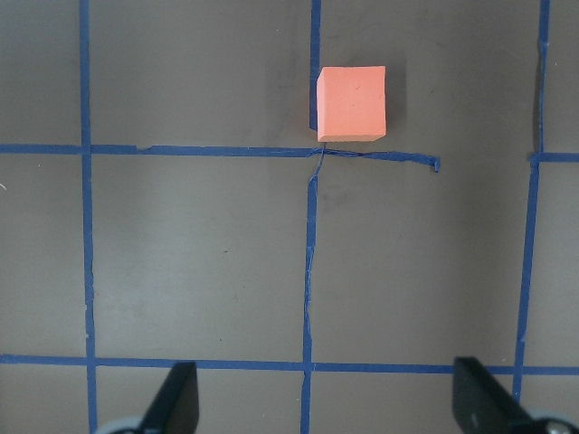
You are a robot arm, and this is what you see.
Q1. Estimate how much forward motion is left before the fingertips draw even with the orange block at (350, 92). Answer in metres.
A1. 0.241 m

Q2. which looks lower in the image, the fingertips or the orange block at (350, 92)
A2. The fingertips

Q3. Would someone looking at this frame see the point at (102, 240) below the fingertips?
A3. No

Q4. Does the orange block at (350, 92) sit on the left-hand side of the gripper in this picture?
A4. No

